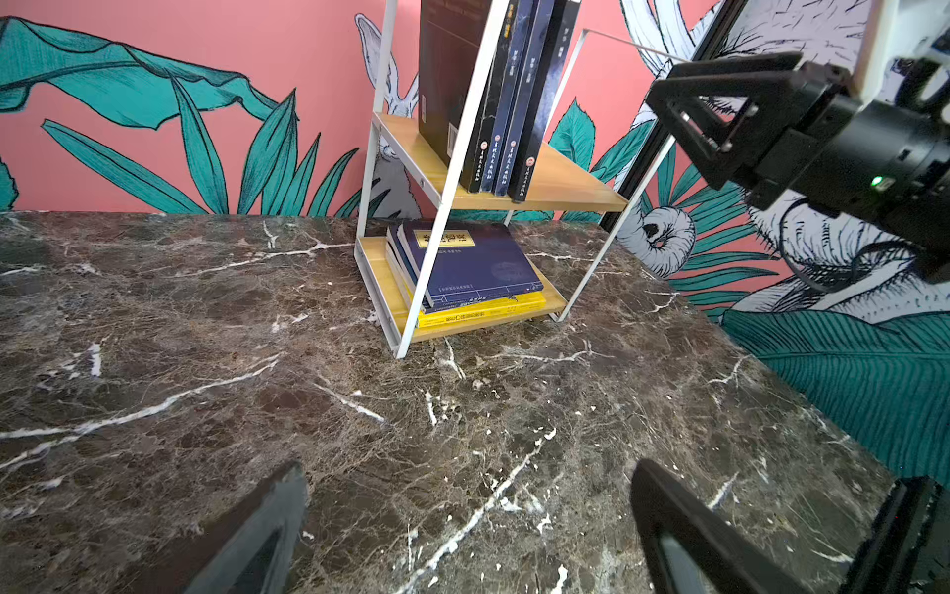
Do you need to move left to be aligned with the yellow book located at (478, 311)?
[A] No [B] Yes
[A] No
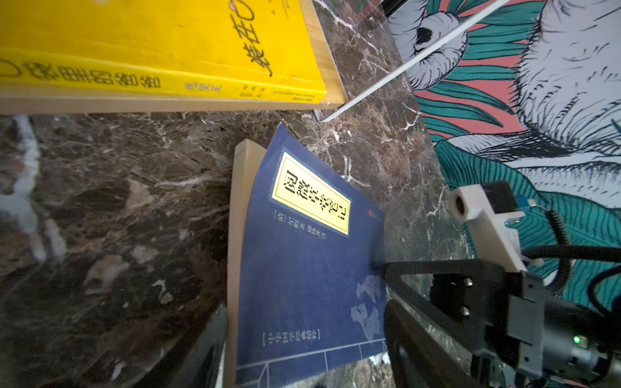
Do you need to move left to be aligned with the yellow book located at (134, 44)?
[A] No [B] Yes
[B] Yes
